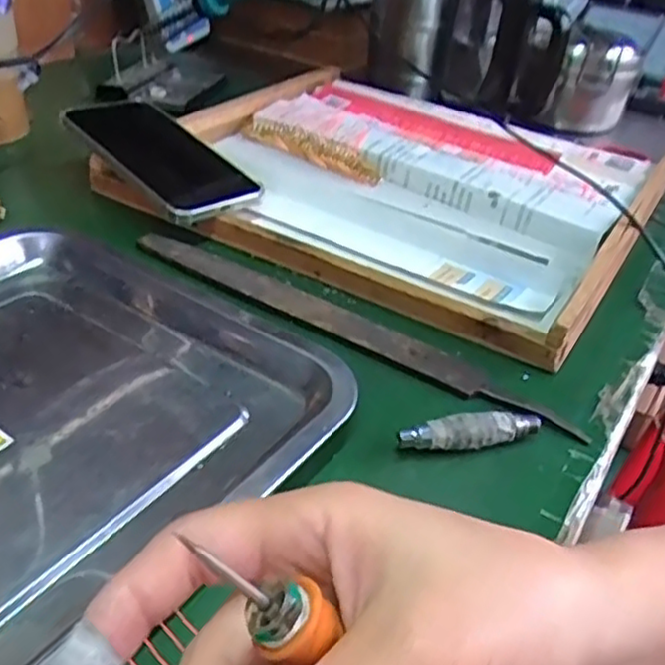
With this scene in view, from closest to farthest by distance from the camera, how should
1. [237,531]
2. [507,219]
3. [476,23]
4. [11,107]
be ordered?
[237,531] < [507,219] < [11,107] < [476,23]

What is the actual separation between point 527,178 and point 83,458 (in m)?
0.410

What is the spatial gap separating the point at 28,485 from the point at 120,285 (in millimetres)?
155

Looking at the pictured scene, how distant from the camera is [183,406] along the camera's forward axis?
1.130 ft

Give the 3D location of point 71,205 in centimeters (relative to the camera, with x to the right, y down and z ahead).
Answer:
(-20.5, -10.0, 54.3)

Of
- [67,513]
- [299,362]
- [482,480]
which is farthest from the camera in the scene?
[299,362]

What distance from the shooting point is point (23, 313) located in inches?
15.48

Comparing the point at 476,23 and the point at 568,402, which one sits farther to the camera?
the point at 476,23

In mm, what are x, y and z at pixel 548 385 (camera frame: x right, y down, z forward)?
(120, 30, 385)

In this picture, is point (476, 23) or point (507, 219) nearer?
point (507, 219)

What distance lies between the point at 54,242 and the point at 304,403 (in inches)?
7.97

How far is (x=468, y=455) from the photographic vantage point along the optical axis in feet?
1.082

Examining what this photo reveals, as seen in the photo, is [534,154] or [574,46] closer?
[534,154]

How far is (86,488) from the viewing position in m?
0.294

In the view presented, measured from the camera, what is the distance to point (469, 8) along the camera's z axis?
28.86 inches

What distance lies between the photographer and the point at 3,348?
0.364 m

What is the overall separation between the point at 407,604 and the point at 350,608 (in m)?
0.017

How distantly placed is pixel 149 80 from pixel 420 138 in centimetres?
31.4

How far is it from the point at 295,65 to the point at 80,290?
0.601 m

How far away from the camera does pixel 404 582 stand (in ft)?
0.513

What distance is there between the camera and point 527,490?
32.0 cm

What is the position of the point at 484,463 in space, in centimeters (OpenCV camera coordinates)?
(7.2, 6.2, 32.9)

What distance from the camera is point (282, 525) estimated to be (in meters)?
0.171
